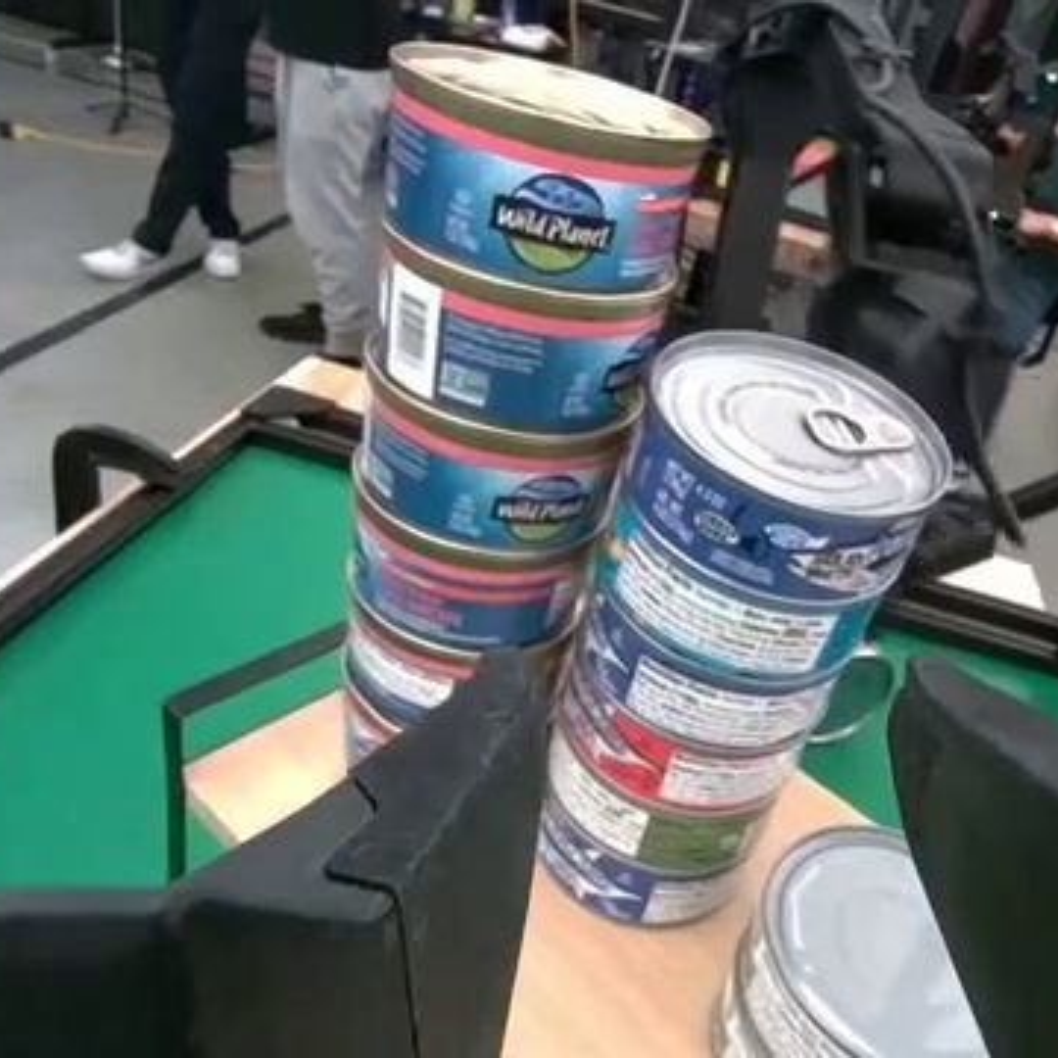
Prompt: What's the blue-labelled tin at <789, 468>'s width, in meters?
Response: 0.076 m

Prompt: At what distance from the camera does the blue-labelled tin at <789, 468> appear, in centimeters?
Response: 24.4 cm

